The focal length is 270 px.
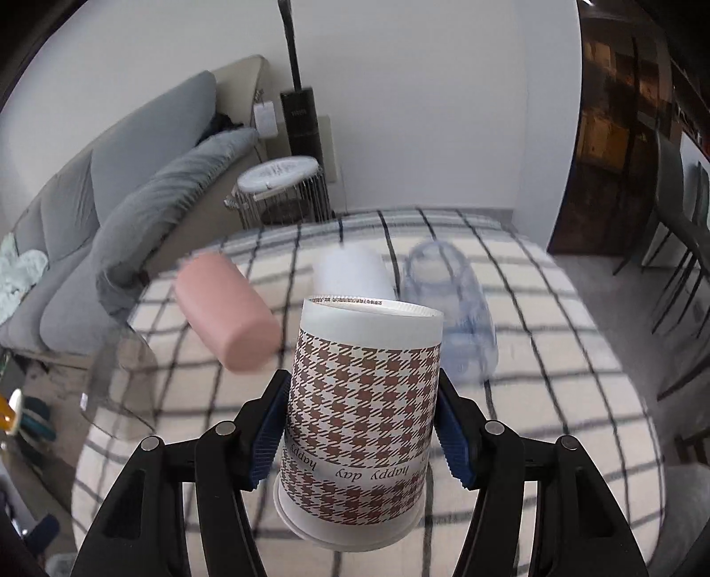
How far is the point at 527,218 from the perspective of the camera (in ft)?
3.71

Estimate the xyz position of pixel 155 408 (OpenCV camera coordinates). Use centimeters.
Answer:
(-19.1, 9.8, 19.5)

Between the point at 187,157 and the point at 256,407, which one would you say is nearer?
the point at 256,407

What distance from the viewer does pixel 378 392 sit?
0.07 metres

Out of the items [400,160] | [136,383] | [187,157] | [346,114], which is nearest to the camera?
[136,383]

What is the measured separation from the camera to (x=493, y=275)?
0.920ft

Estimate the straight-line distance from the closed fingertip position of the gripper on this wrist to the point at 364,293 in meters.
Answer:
0.08

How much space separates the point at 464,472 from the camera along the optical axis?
0.211 feet

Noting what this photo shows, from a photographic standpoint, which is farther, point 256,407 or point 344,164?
point 344,164

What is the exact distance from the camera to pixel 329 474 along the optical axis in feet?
0.25

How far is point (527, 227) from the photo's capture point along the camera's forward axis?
1.15m

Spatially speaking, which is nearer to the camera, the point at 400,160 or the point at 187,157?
the point at 187,157

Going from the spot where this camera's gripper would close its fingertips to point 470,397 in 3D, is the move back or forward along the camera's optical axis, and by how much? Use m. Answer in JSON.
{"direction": "forward", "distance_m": 0.061}

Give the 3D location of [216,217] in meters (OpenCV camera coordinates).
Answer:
(-0.315, -0.200, 0.536)

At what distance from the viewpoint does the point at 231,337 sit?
0.19m

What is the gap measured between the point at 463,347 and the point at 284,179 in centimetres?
46.6

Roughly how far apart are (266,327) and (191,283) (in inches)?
3.44

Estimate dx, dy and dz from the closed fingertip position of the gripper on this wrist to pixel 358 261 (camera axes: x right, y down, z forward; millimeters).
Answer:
(1, -72, 87)

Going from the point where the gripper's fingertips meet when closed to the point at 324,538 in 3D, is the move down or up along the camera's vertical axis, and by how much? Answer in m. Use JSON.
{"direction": "down", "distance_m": 0.054}

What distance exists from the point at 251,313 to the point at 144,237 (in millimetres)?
291

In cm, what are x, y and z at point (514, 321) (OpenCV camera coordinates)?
(15.5, 1.5, 23.4)

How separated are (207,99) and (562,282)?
1130 mm

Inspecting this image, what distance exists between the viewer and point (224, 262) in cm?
23.4

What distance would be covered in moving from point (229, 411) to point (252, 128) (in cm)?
95.9

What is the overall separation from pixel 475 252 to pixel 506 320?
4.33 inches

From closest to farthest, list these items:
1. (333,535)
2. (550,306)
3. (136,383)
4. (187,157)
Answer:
1. (333,535)
2. (136,383)
3. (550,306)
4. (187,157)

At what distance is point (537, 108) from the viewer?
2.542ft
